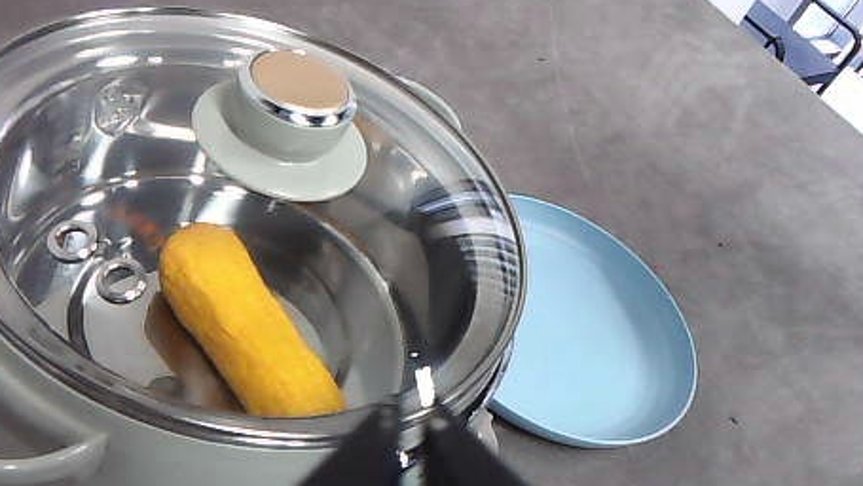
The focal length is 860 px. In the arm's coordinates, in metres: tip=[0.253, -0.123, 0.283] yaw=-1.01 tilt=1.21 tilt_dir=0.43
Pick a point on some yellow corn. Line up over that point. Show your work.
Yellow corn: pixel (249, 321)
Spot straight below the gripper: below the image
Error right in the image: about -0.014 m
Error up in the image: about 0.174 m
Image right, in the arm's axes = (cos(yaw), sin(yaw)) = (cos(-1.01), sin(-1.01)) = (0.532, -0.847)
Image up, in the arm's axes = (-sin(yaw), cos(yaw)) = (0.847, 0.532)
Move = error right * image right + error up * image up = -0.014 * (0.532, -0.847) + 0.174 * (0.847, 0.532) = (0.140, 0.104) m
Goal = tip + move = (0.253, -0.123) + (0.140, 0.104) = (0.393, -0.019) m
Length of the move = sqrt(0.140^2 + 0.104^2) = 0.174 m
Lined up to begin with (within 0.02 m)? 0.174 >= 0.02, so no
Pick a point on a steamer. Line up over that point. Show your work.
Steamer: pixel (173, 342)
Spot straight below the gripper: below the image
Error right in the image: about -0.044 m
Error up in the image: about 0.189 m
Image right, in the arm's axes = (cos(yaw), sin(yaw)) = (cos(-1.01), sin(-1.01)) = (0.532, -0.847)
Image up, in the arm's axes = (-sin(yaw), cos(yaw)) = (0.847, 0.532)
Move = error right * image right + error up * image up = -0.044 * (0.532, -0.847) + 0.189 * (0.847, 0.532) = (0.137, 0.138) m
Goal = tip + move = (0.253, -0.123) + (0.137, 0.138) = (0.390, 0.015) m
Length of the move = sqrt(0.137^2 + 0.138^2) = 0.194 m
Lined up to begin with (within 0.02 m)? 0.194 >= 0.02, so no
